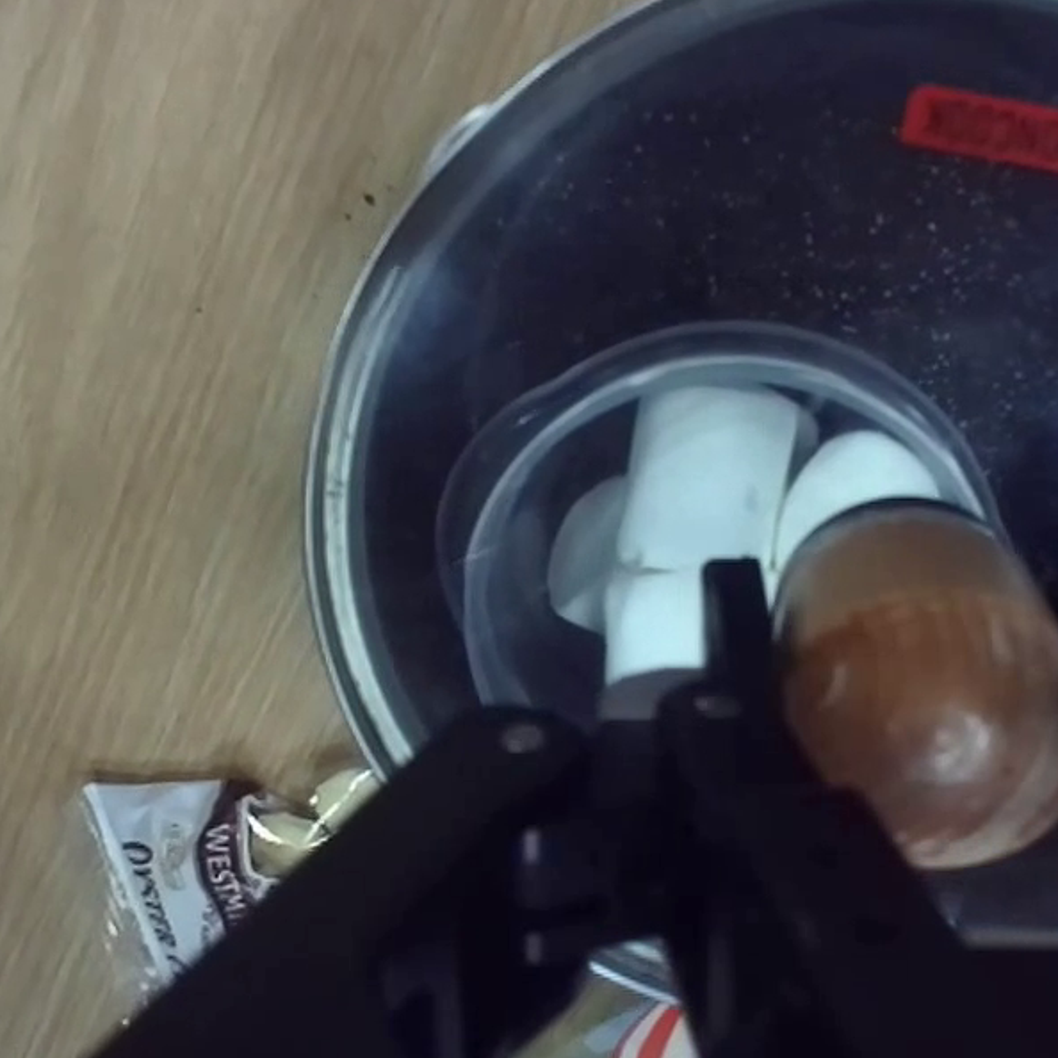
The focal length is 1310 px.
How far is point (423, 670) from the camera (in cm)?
20.9
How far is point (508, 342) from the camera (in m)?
0.198
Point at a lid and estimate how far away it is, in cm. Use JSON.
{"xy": [952, 150], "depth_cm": 18.3}
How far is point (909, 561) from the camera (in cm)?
15.2
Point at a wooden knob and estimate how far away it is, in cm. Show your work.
Location: (935, 684)
Endpoints: (827, 529), (1033, 839)
Apparent size = √((1033 − 827)² + (839 − 529)²) = 372 px
Actual size ≈ 4.3 cm
Distance = focal length × actual size / apparent size = 1310 × 4.3 / 372 = 15.1 cm
